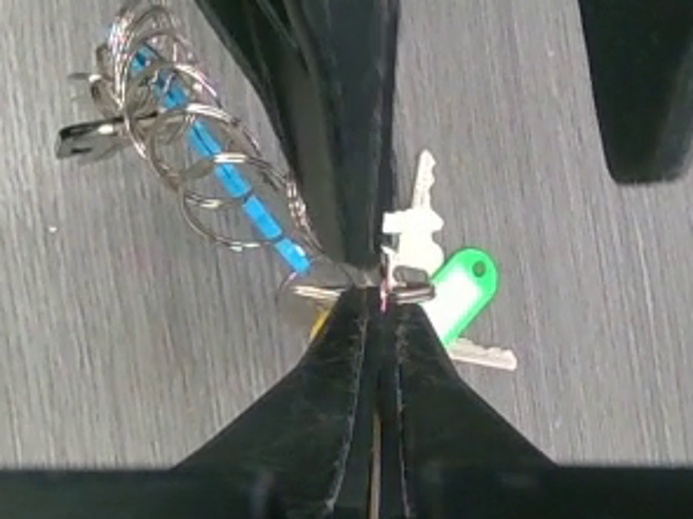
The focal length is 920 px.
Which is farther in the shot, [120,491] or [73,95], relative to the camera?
[73,95]

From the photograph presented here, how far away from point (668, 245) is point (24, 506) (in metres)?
0.367

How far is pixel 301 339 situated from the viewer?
1.074ft

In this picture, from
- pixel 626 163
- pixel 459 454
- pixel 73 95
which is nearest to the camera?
pixel 459 454

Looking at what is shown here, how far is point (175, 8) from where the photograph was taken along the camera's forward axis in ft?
1.022

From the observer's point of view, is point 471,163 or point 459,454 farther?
point 471,163

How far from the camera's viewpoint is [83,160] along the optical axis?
0.305 meters

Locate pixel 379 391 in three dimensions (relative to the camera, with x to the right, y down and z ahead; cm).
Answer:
(0.4, 1.4, 10.3)

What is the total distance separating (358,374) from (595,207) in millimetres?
276

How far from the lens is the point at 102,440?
308mm

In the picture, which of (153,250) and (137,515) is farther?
(153,250)

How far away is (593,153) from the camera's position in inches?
14.24

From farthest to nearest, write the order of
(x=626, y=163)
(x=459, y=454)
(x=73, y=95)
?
(x=73, y=95) → (x=626, y=163) → (x=459, y=454)

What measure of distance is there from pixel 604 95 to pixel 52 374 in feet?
0.695

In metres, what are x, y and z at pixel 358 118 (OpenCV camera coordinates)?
(0.002, -0.018, 0.118)

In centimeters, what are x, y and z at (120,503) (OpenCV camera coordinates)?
(-0.8, 0.9, 3.5)

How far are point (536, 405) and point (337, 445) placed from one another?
0.281 metres

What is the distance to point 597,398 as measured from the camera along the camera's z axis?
363 mm

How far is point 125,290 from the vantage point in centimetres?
31.0

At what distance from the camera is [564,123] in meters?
0.358

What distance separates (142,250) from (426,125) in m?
0.112

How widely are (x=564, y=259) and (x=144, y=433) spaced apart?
0.169m

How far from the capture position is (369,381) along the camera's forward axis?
105 mm
